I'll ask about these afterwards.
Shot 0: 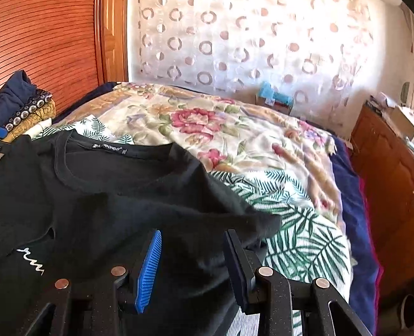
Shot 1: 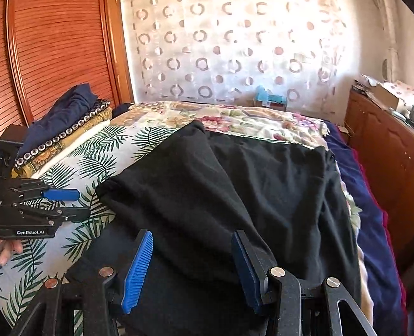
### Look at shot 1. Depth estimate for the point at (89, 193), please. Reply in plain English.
Depth: 261 mm.

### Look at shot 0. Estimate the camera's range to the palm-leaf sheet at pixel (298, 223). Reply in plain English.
About 193 mm from the camera.

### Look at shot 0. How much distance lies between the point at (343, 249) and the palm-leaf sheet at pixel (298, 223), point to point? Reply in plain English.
Looks like 64 mm.

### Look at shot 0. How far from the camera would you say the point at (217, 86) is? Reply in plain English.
It's roughly 1789 mm from the lens.

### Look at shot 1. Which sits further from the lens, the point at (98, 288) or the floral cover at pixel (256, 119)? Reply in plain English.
The floral cover at pixel (256, 119) sits farther back.

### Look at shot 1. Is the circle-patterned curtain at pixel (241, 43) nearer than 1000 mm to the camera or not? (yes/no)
no

